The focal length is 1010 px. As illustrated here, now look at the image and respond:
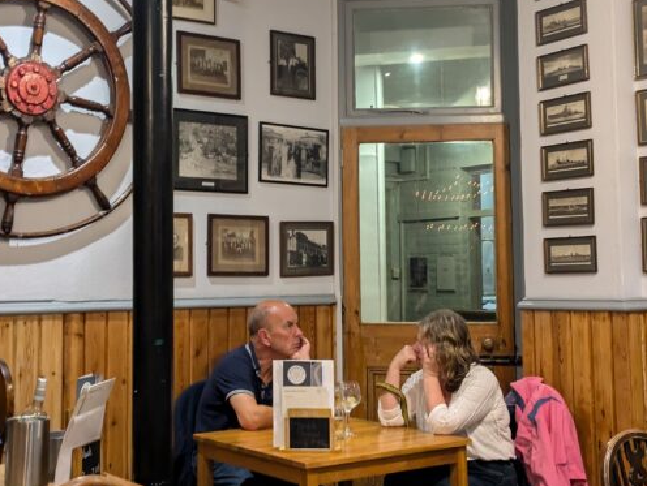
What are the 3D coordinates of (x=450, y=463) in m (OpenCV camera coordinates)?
(0.45, 0.79, 3.71)

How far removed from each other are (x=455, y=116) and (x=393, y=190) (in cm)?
50

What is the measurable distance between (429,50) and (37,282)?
2363 mm

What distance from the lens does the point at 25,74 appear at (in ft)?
13.6

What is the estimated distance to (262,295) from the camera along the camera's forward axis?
497 cm

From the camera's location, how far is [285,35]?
16.7 ft

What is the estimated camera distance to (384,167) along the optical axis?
17.3 feet

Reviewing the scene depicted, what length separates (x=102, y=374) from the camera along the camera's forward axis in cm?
438

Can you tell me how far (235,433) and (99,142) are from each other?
1.43 m

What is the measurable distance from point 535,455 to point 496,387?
44cm

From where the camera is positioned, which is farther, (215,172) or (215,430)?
(215,172)

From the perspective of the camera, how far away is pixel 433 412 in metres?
3.81

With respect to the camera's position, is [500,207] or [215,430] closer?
[215,430]

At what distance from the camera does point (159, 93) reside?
11.0 ft

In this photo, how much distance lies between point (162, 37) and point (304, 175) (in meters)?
1.89

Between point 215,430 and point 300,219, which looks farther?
point 300,219

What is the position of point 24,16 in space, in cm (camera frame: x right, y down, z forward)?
(-128, -97, 422)

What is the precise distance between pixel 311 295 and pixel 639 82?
6.20ft

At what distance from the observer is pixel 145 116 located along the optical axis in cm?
333

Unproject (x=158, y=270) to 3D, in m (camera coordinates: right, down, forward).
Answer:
(-0.55, 0.09, 3.34)

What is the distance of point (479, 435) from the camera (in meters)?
3.98
